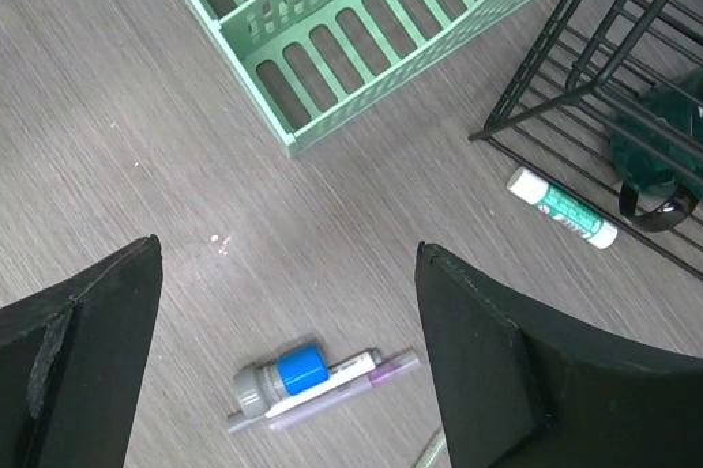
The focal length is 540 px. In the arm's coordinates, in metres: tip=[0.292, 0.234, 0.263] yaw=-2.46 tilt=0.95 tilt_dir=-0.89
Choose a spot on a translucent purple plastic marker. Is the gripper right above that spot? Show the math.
Translucent purple plastic marker: at (405, 363)
Where the gripper would land: (291, 238)
Gap right in the image ≈ 0.083 m
Gap up in the image ≈ -0.090 m
Image right, in the arm's axes = (cos(yaw), sin(yaw)) = (cos(-2.46), sin(-2.46)) = (-0.777, -0.630)
Image up, in the arm's axes = (-sin(yaw), cos(yaw)) = (0.630, -0.777)
Move = gap right × image right + gap up × image up = 0.083 × (-0.777, -0.630) + (-0.090) × (0.630, -0.777) = (-0.121, 0.018) m
New position = tip + move = (0.292, 0.234) + (-0.121, 0.018) = (0.171, 0.252) m
Distance to move = √((-0.121)² + 0.018²) = 0.122 m
Lined up (within 0.02 m)? 0.122 ≥ 0.02, so no
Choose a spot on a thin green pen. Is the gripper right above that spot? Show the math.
Thin green pen: at (432, 452)
Where the gripper would land: (291, 238)
Gap right in the image ≈ 0.103 m
Gap up in the image ≈ -0.154 m
Image right, in the arm's axes = (cos(yaw), sin(yaw)) = (cos(-2.46), sin(-2.46)) = (-0.777, -0.630)
Image up, in the arm's axes = (-sin(yaw), cos(yaw)) = (0.630, -0.777)
Move = gap right × image right + gap up × image up = 0.103 × (-0.777, -0.630) + (-0.154) × (0.630, -0.777) = (-0.177, 0.055) m
New position = tip + move = (0.292, 0.234) + (-0.177, 0.055) = (0.115, 0.289) m
Distance to move = √((-0.177)² + 0.055²) = 0.185 m
Lined up (within 0.02 m)? 0.185 ≥ 0.02, so no
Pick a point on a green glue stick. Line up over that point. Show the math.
Green glue stick: at (529, 187)
Where the gripper would land: (291, 238)
Gap right in the image ≈ 0.167 m
Gap up in the image ≈ 0.037 m
Image right, in the arm's axes = (cos(yaw), sin(yaw)) = (cos(-2.46), sin(-2.46)) = (-0.777, -0.630)
Image up, in the arm's axes = (-sin(yaw), cos(yaw)) = (0.630, -0.777)
Move = gap right × image right + gap up × image up = 0.167 × (-0.777, -0.630) + 0.037 × (0.630, -0.777) = (-0.106, -0.134) m
New position = tip + move = (0.292, 0.234) + (-0.106, -0.134) = (0.186, 0.100) m
Distance to move = √((-0.106)² + (-0.134)²) = 0.171 m
Lined up before the move (within 0.02 m)? 0.171 ≥ 0.02, so no
